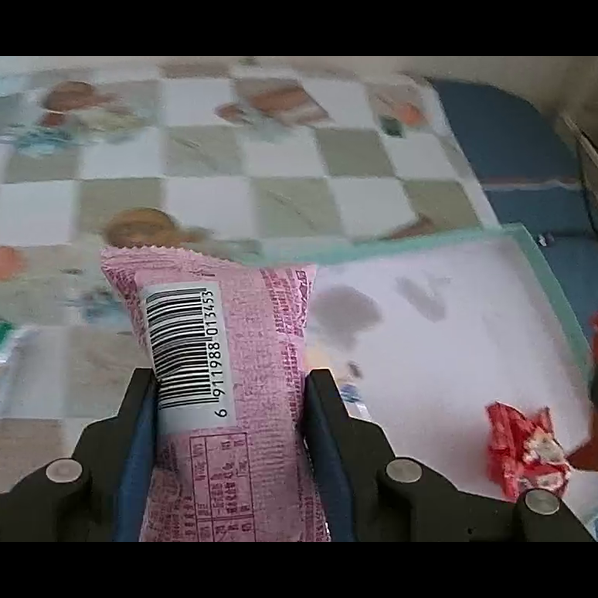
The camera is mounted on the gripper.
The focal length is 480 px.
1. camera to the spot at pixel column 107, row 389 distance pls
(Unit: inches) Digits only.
10.1
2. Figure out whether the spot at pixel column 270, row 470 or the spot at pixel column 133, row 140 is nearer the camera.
spot at pixel column 270, row 470
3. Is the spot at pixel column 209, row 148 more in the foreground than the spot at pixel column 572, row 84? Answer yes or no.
Yes
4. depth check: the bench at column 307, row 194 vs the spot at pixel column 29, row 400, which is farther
bench at column 307, row 194
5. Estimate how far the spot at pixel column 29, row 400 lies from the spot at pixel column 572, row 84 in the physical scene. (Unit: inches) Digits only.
27.5
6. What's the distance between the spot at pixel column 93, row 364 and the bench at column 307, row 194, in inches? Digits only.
8.0
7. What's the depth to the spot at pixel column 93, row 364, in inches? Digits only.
10.2
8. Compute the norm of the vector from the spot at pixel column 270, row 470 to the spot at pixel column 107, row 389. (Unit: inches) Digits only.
7.4
